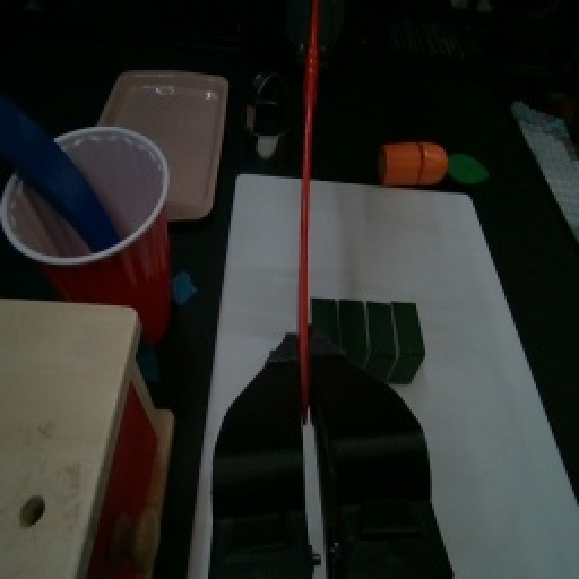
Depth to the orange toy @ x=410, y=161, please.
It's 36.7 centimeters away.
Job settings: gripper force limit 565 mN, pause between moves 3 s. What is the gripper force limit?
565 mN
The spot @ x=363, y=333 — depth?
Close to 24.5 centimeters.
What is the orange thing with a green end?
It looks like a toy carrot with a green leafy top.
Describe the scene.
A dark gripper reaches over a white sheet or board on a dark table, with a row of dark green blocks on it. A red cup with a blue object inside, a pinkish tray and a light wooden box are on the left. An orange toy with a green end lies beyond the board, and the lighting is dim.
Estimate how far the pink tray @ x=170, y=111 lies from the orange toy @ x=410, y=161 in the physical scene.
roughly 27.9 centimeters
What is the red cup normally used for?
Holding drinks
